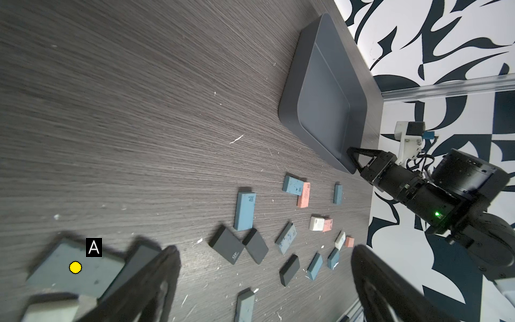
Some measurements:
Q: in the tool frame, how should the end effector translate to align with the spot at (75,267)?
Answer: 13.0 cm to the left / 3.4 cm down
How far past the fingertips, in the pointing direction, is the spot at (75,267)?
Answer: approximately 1.6 cm
